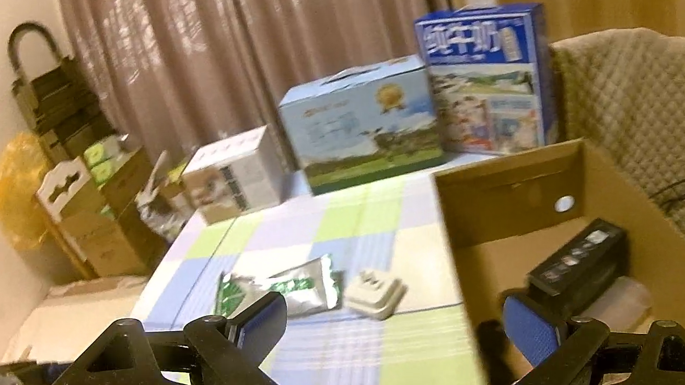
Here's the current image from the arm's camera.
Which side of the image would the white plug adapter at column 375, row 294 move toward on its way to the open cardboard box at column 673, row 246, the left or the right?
right
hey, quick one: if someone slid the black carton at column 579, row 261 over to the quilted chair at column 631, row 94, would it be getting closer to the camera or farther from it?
farther
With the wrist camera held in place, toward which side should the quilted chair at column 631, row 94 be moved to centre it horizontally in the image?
left
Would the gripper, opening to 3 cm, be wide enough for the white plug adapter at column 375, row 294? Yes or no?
no
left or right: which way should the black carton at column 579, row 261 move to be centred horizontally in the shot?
left
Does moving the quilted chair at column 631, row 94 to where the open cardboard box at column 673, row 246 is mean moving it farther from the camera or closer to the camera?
closer
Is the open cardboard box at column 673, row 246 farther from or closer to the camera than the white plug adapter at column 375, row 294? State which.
closer
